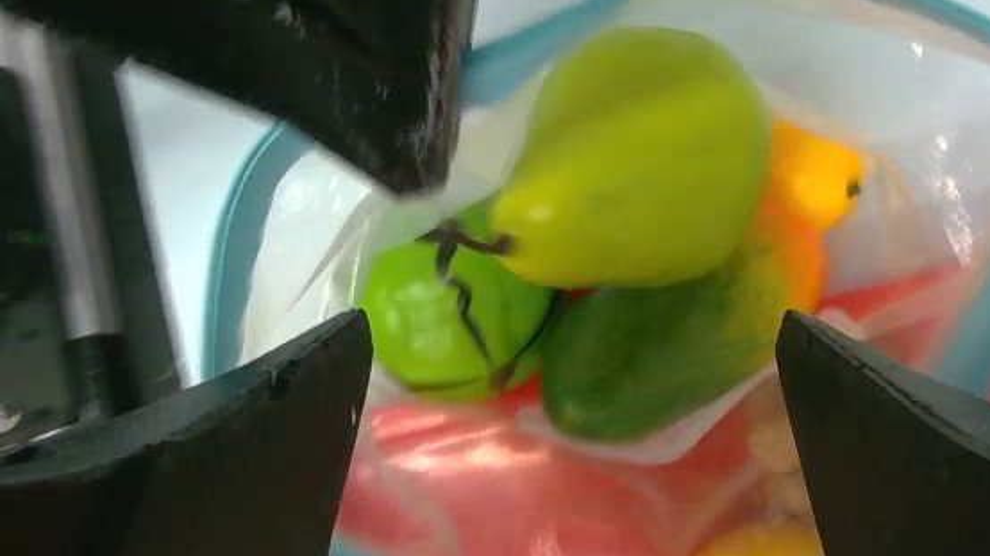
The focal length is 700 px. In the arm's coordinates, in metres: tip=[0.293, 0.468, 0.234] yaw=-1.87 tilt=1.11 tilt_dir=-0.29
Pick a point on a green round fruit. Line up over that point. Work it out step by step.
Green round fruit: pixel (422, 340)
Spot straight below the gripper: (574, 344)
Gap right in the image: about -0.047 m
Gap up in the image: about 0.001 m
Image right, in the arm's axes = (cos(yaw), sin(yaw)) = (cos(-1.87), sin(-1.87)) = (-0.295, -0.956)
Image up, in the arm's axes = (-sin(yaw), cos(yaw)) = (0.956, -0.295)
Move = gap right * image right + gap up * image up = -0.047 * (-0.295, -0.956) + 0.001 * (0.956, -0.295) = (0.015, 0.045) m
New position = tip + move = (0.293, 0.468) + (0.015, 0.045) = (0.308, 0.513) m
Length of the move = sqrt(0.015^2 + 0.045^2) = 0.047 m
Lined up before moving (within 0.02 m)? 0.047 >= 0.02, so no
